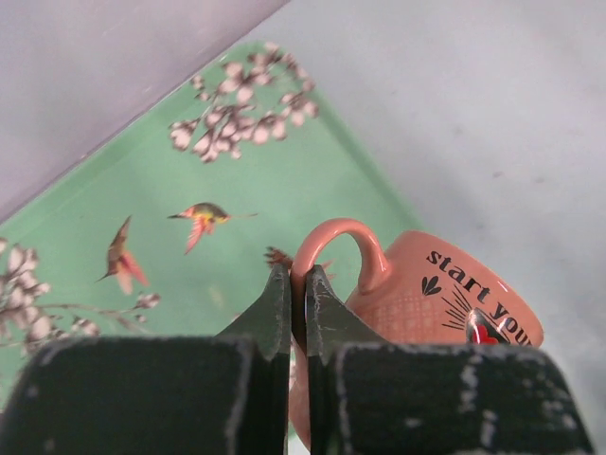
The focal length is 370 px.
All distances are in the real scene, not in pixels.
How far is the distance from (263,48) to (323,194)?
143mm

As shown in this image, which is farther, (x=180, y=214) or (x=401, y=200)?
(x=180, y=214)

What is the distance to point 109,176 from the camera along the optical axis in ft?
1.160

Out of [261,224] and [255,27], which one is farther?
[255,27]

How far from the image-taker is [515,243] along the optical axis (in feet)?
1.003

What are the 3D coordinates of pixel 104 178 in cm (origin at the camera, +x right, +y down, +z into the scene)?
(-19.4, -5.0, 35.4)

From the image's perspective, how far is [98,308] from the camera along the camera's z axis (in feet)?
1.126

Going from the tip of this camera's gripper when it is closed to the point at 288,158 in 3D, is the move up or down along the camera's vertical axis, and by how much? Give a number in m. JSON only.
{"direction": "up", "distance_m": 0.082}

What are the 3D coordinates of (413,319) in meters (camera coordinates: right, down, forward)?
(0.037, 0.031, 0.127)

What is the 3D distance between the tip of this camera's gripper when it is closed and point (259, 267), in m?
0.183

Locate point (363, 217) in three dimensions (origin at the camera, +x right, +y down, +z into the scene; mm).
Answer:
(49, -11, 322)

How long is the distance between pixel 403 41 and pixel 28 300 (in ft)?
1.408

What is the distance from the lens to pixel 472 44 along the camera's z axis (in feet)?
1.063

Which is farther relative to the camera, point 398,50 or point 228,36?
point 228,36

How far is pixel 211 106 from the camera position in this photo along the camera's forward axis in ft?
1.141

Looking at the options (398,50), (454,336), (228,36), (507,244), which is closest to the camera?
(454,336)

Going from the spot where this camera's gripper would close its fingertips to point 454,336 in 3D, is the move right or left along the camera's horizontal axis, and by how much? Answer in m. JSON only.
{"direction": "right", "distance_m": 0.052}

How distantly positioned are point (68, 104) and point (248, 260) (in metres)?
0.205

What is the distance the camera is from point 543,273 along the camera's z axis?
11.84 inches

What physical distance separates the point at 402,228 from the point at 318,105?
0.441 feet

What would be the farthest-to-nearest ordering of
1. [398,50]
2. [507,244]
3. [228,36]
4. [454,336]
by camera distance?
1. [228,36]
2. [398,50]
3. [507,244]
4. [454,336]

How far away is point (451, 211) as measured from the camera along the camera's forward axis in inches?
12.40

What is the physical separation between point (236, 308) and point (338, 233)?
0.215m

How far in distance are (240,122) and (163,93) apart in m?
0.084

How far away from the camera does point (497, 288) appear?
126mm

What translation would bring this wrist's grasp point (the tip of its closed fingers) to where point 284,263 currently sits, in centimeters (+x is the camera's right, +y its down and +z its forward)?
(-1.7, 1.1, 17.6)

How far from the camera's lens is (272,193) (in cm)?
33.3
